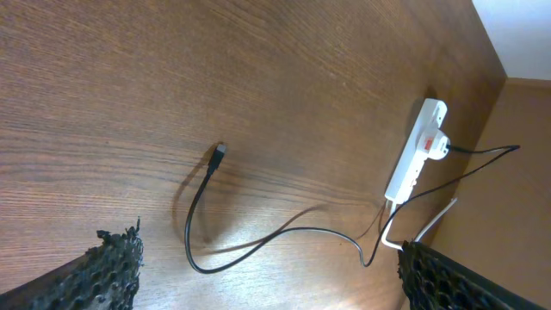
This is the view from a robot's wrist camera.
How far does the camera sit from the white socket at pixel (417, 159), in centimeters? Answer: 52.5 centimeters or so.
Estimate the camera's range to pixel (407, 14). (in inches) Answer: It's roughly 16.0 inches from the lens.
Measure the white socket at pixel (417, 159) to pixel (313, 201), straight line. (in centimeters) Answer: My estimate is 24.7 centimeters.
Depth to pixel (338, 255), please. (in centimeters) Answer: 51.3 centimeters.
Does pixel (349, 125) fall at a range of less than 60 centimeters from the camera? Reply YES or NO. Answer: YES
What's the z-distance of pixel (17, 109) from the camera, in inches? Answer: About 7.3 inches from the camera.
